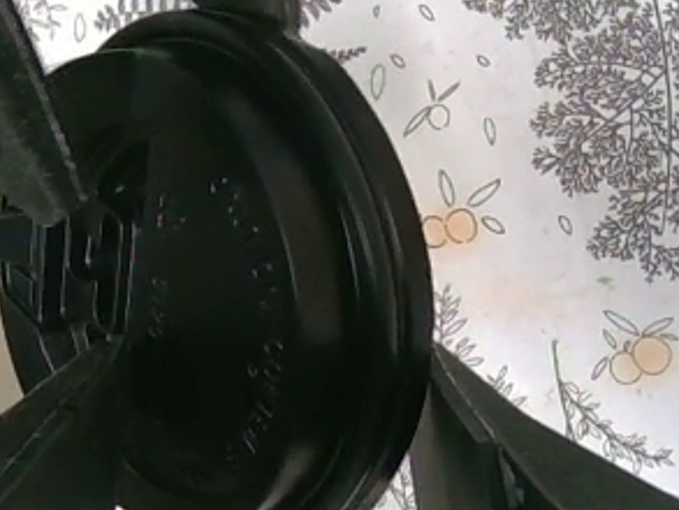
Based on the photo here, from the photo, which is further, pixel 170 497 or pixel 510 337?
pixel 510 337

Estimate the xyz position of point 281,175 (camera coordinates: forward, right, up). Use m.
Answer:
(0.125, -0.008, 0.011)

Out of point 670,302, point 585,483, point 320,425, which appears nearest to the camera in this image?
point 585,483

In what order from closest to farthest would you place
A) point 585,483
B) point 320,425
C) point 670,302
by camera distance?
point 585,483
point 320,425
point 670,302

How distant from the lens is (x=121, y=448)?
0.142m

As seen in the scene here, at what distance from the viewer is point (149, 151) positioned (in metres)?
0.138

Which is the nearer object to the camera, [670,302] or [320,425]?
[320,425]

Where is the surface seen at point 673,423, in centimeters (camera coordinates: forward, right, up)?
(24.7, 8.8, -4.4)

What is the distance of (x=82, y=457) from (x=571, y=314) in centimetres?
17.1

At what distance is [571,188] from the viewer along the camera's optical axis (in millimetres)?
251

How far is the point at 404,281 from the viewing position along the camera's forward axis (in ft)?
0.419

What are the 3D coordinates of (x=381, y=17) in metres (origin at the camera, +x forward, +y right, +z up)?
(0.264, 0.012, 0.069)

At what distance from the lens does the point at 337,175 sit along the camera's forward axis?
127mm

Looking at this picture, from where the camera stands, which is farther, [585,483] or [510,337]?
[510,337]

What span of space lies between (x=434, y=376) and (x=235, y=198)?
38 millimetres

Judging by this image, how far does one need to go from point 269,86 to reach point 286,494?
0.059 metres

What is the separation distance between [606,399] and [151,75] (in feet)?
0.548

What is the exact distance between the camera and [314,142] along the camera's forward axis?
128 millimetres

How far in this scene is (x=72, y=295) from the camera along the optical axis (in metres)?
0.155

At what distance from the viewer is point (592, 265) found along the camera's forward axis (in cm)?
25.1

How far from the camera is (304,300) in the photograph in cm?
12.2

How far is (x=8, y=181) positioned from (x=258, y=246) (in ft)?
0.117
